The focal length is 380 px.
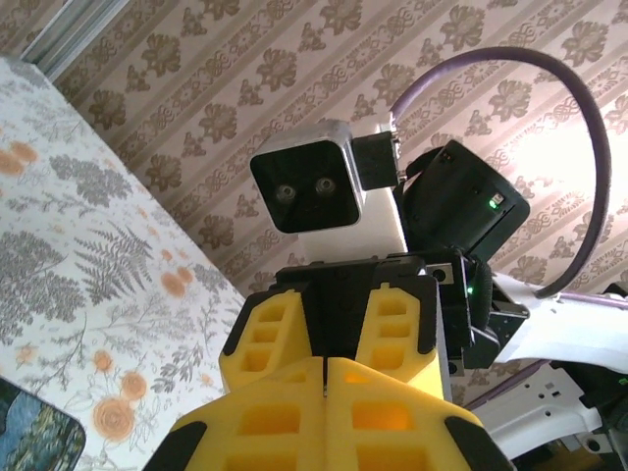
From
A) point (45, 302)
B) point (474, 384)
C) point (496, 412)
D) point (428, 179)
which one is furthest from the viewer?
point (474, 384)

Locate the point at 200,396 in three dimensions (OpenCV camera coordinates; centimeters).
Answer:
(-13.5, 18.6, 43.9)

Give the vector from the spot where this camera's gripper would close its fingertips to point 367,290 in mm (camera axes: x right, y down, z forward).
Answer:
(20, -10, 76)

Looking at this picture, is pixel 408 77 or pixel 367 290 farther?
pixel 408 77

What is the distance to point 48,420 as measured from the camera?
220 mm

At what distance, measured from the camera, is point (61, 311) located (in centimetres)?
35.9

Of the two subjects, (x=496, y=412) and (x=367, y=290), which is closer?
(x=367, y=290)

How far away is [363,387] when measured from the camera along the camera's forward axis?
7.4cm

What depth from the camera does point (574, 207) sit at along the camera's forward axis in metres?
0.673

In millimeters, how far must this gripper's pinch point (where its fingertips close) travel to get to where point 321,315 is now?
85

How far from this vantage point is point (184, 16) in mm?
616

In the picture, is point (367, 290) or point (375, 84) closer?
point (367, 290)

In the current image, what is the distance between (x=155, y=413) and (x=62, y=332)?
0.386 ft

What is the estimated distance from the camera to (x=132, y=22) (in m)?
0.622

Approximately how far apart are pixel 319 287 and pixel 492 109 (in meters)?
0.593

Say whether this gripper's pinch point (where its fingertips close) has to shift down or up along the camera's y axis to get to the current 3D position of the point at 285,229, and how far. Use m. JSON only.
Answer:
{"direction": "up", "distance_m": 0.037}

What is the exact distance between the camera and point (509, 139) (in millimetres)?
647

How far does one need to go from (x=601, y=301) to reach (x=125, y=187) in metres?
0.620

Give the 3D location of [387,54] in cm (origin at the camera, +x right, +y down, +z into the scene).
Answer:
(11.4, -29.6, 61.9)

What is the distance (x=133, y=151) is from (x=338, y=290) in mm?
634

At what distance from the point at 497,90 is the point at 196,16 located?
0.507 m

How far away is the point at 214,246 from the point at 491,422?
52.4 centimetres

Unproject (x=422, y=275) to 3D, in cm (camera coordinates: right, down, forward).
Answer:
(4.1, 1.5, 14.8)

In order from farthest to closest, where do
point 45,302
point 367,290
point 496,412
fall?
point 496,412
point 45,302
point 367,290

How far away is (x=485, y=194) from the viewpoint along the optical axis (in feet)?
0.706

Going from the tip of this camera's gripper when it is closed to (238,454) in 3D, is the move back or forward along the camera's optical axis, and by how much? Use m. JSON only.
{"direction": "back", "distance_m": 0.035}

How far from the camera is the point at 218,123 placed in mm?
660
